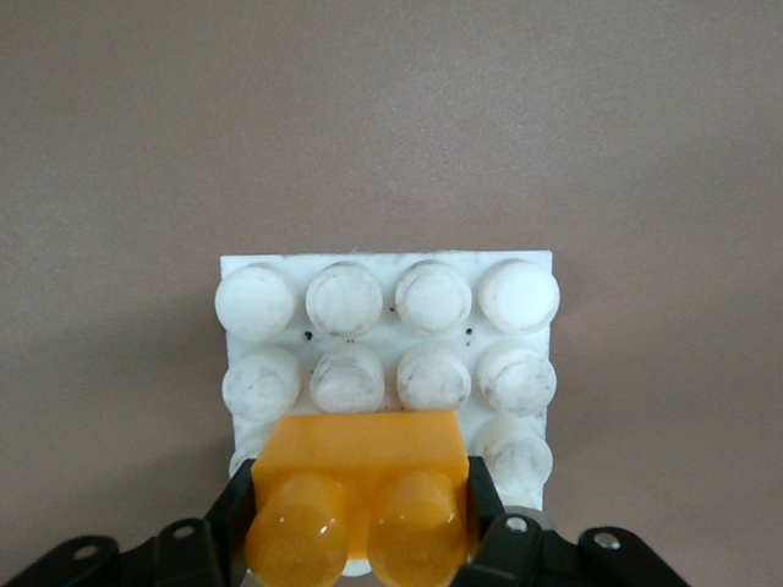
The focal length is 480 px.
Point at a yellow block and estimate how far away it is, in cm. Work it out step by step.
Position in the image: (355, 486)
Endpoints: (256, 499), (465, 499)
Size in the image = 465 - 256 = 209 px
Actual size ≈ 6.0 cm
Distance = focal length * actual size / size in the image = 480 * 6.0 / 209 = 13.8 cm
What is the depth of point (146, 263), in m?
0.181
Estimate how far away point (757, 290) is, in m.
0.191
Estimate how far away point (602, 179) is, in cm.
18.2
